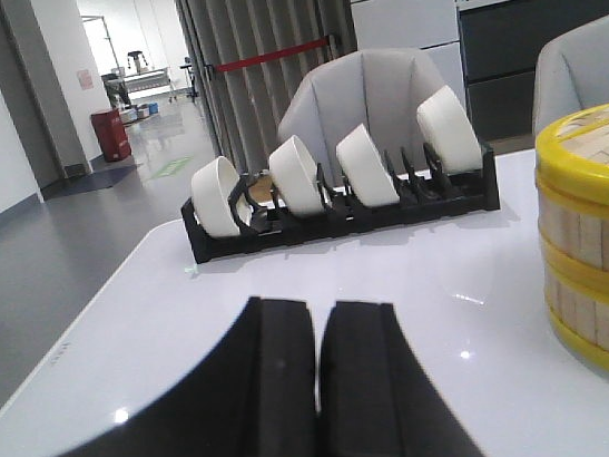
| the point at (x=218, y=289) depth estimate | 64.5 centimetres. |
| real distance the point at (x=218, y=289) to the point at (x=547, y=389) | 38.2 centimetres. |
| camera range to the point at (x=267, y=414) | 8.3 centimetres. |
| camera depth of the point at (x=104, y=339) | 59.0 centimetres. |
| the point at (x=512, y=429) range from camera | 34.9 centimetres. |
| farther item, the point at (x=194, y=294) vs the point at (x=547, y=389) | The point at (x=194, y=294). |
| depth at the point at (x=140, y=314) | 62.6 centimetres. |
